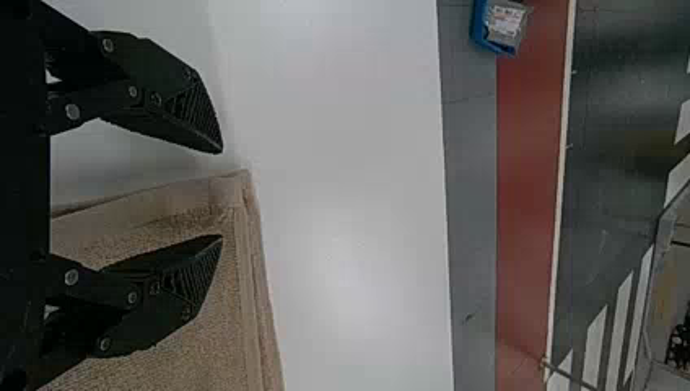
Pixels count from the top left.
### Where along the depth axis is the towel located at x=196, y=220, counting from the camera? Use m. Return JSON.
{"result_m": 0.20}

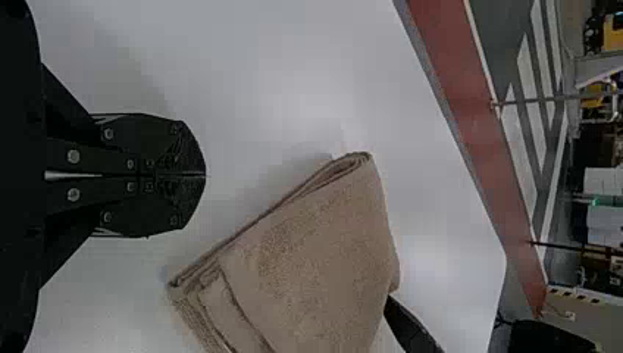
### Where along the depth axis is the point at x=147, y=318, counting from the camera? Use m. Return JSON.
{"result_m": 0.20}

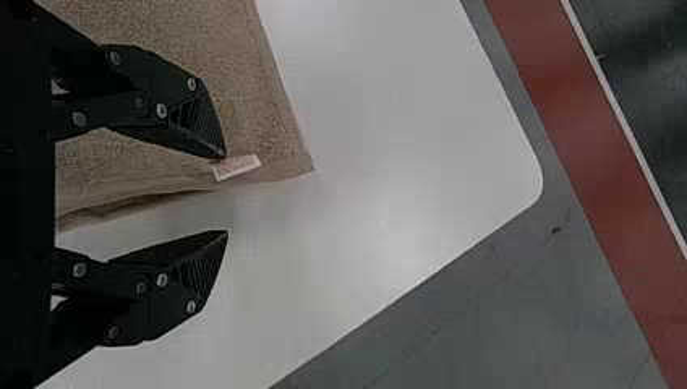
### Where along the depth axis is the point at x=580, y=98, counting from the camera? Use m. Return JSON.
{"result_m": 2.14}

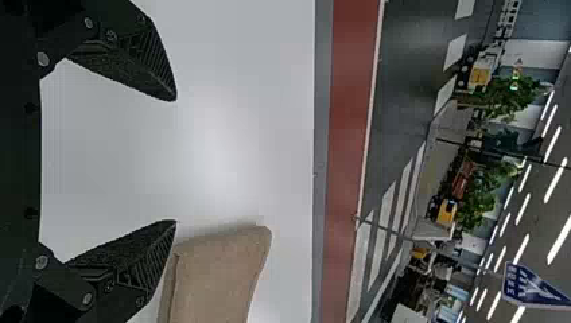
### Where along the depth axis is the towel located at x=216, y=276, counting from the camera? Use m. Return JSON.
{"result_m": 0.41}

